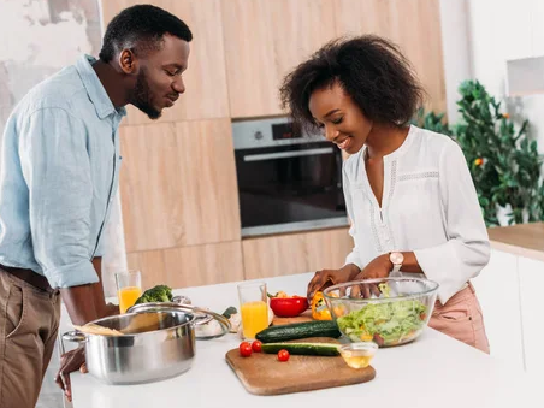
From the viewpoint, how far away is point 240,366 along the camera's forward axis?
6.38ft

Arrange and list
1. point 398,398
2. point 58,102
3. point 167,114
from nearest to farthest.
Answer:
point 398,398 → point 58,102 → point 167,114

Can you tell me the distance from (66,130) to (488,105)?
3006mm

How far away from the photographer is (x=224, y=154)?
469cm

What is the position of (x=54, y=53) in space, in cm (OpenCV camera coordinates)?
(-115, -80, 470)

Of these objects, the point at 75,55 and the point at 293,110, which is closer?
the point at 293,110

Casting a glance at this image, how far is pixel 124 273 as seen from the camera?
2.61 metres

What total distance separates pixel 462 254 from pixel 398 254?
18cm

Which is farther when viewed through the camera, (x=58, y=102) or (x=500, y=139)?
(x=500, y=139)

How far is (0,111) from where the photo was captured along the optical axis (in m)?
4.68

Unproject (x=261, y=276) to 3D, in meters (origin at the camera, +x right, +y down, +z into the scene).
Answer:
(-0.06, 0.39, 4.77)

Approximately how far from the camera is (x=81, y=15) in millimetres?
4709

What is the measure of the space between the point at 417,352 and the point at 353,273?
1.69 feet

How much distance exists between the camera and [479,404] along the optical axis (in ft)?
5.28

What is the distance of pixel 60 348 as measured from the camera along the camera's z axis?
8.37 feet

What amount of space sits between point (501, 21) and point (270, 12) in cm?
123

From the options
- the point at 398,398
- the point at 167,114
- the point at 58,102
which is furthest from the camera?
the point at 167,114

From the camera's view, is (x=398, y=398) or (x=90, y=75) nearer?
(x=398, y=398)

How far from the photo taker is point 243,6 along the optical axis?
15.2ft

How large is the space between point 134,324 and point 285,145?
2801 mm

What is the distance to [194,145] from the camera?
4647 millimetres

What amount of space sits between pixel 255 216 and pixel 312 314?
2.44 m

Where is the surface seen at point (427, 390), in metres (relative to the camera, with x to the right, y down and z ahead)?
(0.30, 0.37, 1.71)
